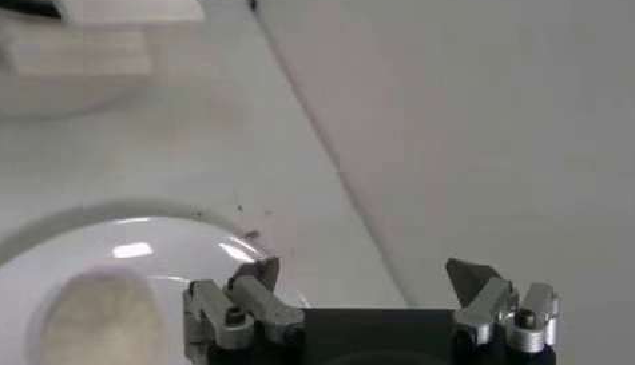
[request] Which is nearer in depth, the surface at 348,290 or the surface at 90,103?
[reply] It's the surface at 90,103.
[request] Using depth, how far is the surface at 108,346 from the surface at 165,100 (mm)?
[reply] Approximately 242 millimetres.
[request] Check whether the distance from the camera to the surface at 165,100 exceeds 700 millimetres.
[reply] no
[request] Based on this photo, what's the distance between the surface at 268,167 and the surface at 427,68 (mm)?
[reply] ~206 millimetres
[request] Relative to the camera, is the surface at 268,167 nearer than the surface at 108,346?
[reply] no
